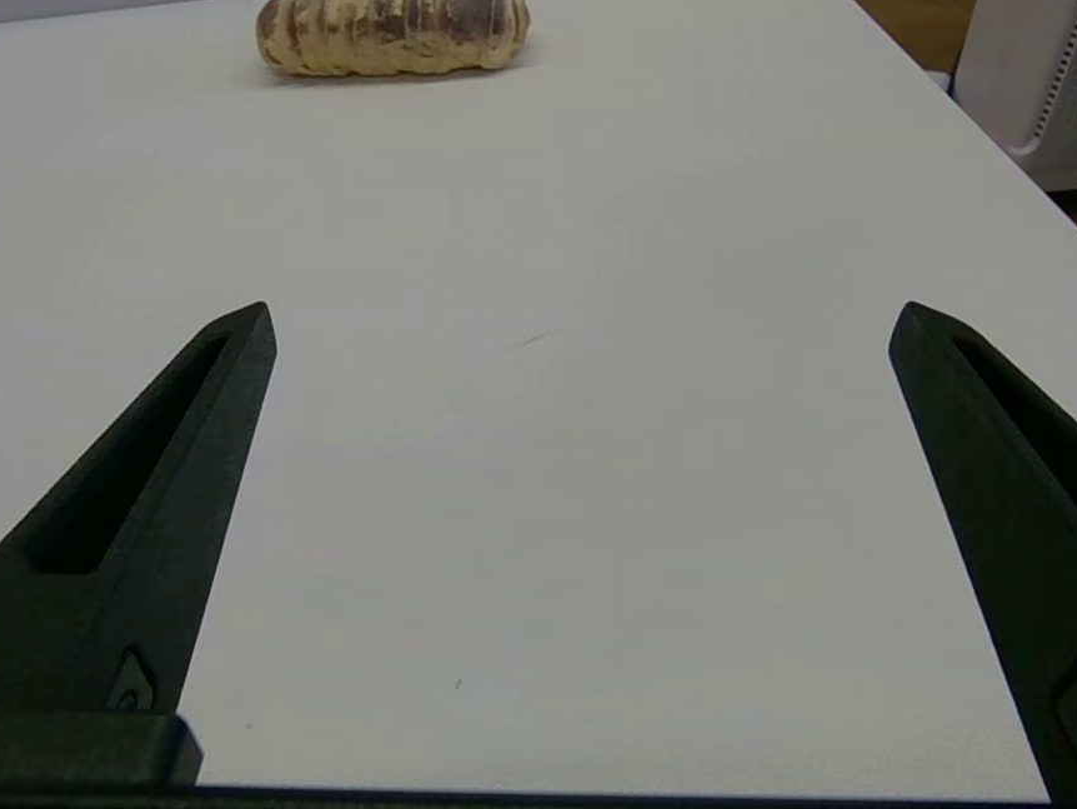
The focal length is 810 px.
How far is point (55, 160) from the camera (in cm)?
44.6
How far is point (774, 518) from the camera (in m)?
0.227
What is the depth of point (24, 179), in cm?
43.1
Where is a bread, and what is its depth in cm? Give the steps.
Location: (429, 23)
Edges: (256, 24), (528, 20)
Size in pixels = √((528 - 256)² + (24 - 20)²) = 272 px
Actual size ≈ 15.7 cm
Distance = focal length · actual size / size in pixels = 810 · 15.7 / 272 = 46.8 cm
